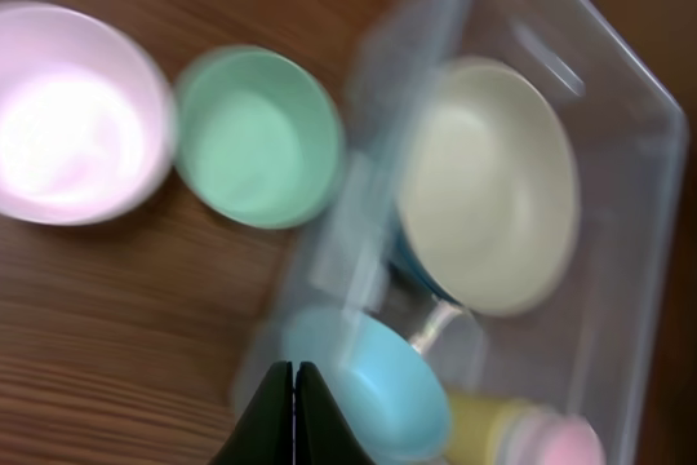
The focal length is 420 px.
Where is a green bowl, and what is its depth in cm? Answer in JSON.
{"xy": [258, 160], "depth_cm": 32.6}
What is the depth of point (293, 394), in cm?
8.7
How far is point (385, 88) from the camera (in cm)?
36.2
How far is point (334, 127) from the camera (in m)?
0.307
